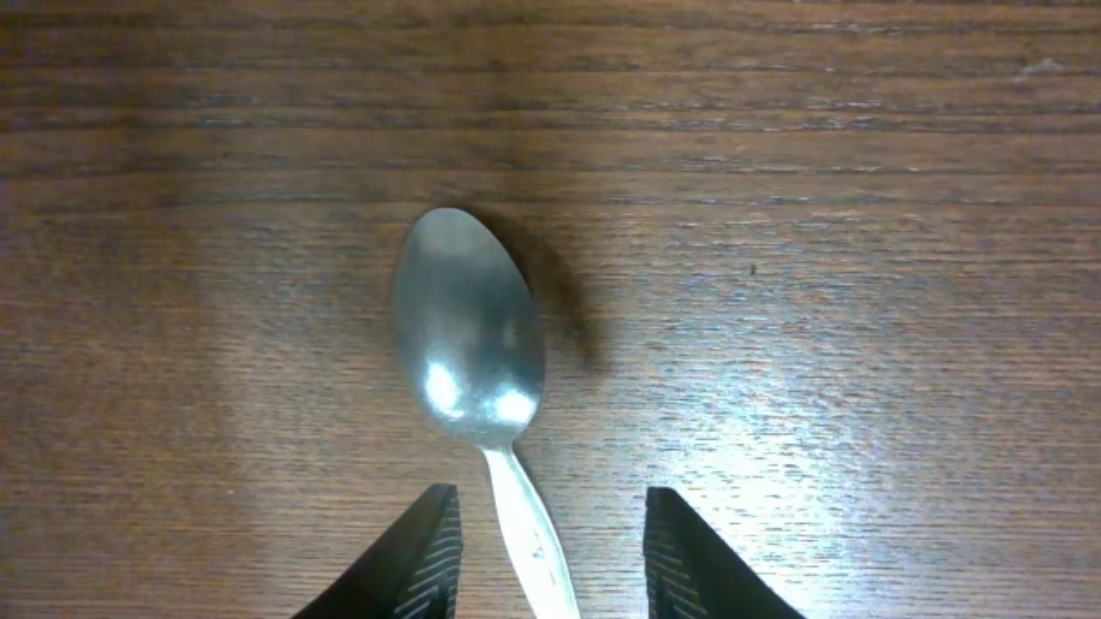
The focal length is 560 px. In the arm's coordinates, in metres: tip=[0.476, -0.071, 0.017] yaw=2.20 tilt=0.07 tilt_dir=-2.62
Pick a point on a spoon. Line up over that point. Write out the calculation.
Spoon: at (465, 308)
Going straight down, the gripper lands at: (544, 434)
Offset right in the picture ≈ -0.013 m
Offset up in the picture ≈ 0.031 m
Picture right, in the arm's axes = (cos(yaw), sin(yaw)) = (cos(2.20), sin(2.20)) = (-0.589, 0.808)
Picture up, in the arm's axes = (-sin(yaw), cos(yaw)) = (-0.808, -0.589)
Move = offset right * picture right + offset up * picture up = -0.013 * (-0.589, 0.808) + 0.031 * (-0.808, -0.589) = (-0.017, -0.029) m
Goal = tip + move = (0.476, -0.071) + (-0.017, -0.029) = (0.459, -0.100) m
Length of the move = sqrt((-0.017)^2 + (-0.029)^2) = 0.034 m
Lined up already (within 0.02 m)? 0.034 >= 0.02, so no
